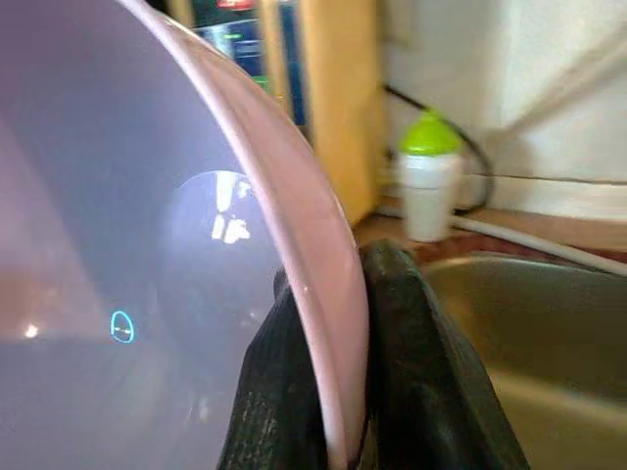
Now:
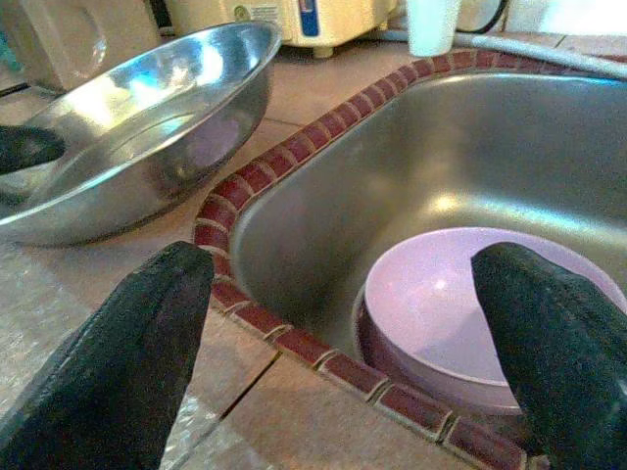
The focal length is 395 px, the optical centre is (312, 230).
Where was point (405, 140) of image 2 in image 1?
hidden
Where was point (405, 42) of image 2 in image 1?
[400, 218]
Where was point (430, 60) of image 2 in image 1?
[430, 246]
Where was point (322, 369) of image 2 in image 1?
out of view
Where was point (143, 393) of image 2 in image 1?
on the gripper
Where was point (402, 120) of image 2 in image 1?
hidden
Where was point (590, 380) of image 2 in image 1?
on the gripper
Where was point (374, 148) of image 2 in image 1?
hidden
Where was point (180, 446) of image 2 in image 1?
out of view
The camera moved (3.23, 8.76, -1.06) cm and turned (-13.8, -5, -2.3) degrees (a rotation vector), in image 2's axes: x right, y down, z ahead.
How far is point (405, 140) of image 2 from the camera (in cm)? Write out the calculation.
Match in image 1: hidden, so can't triangulate
Depth ~ 34.3 cm
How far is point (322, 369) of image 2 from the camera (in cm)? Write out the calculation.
Match in image 1: out of view, so can't triangulate
Depth ~ 11.8 cm
